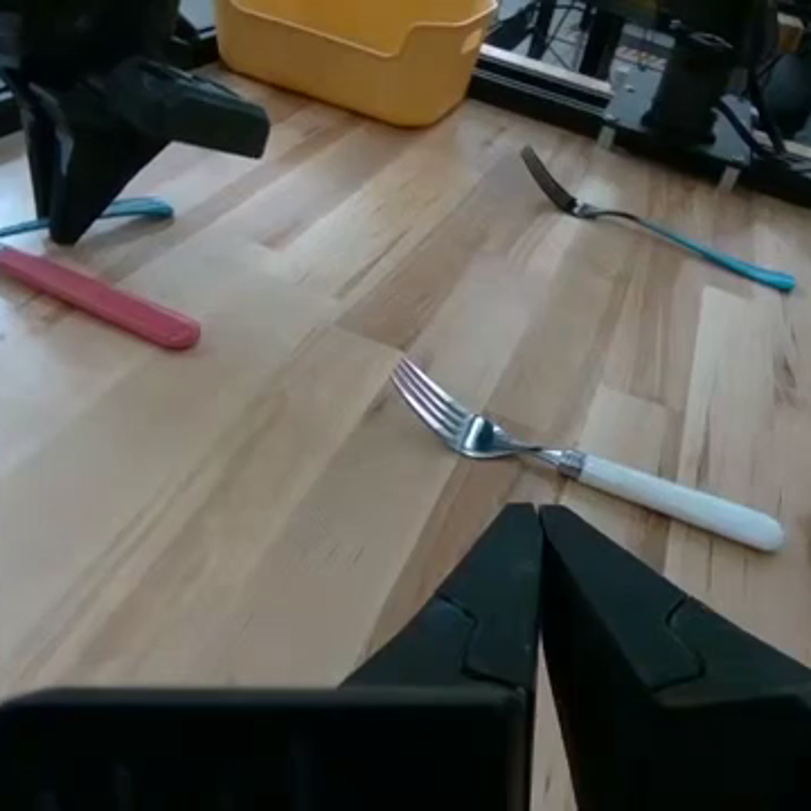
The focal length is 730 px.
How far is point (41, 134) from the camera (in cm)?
32.5
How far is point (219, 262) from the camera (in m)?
0.367
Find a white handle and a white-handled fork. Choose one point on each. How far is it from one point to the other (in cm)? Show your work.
White handle: at (728, 519), depth ≈ 29.0 cm
White-handled fork: at (474, 435), depth ≈ 30.3 cm
Difference in the image plane ≈ 10.6 cm
Depth difference = 30.3 - 29.0 = 1.3 cm
Total distance = sqrt(difference in the image plane^2 + depth difference^2) = sqrt(10.6^2 + 1.3^2) = 10.7 cm
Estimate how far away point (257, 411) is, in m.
0.292
